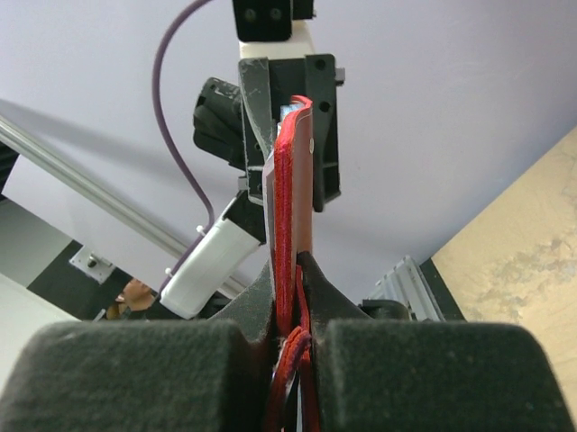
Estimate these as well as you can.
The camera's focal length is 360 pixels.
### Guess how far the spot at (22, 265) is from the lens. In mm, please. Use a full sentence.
The distance between the lens and the spot at (22, 265) is 2790 millimeters.

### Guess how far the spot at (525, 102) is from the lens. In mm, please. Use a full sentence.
The distance between the lens and the spot at (525, 102) is 620 millimeters.

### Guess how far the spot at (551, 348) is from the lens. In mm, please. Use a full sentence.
The distance between the lens and the spot at (551, 348) is 406 millimeters.

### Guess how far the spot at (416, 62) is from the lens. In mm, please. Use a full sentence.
The distance between the lens and the spot at (416, 62) is 610 millimeters.

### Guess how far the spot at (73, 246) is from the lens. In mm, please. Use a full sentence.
The distance between the lens and the spot at (73, 246) is 1109 millimeters.

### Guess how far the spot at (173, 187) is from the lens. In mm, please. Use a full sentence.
The distance between the lens and the spot at (173, 187) is 734 millimeters.

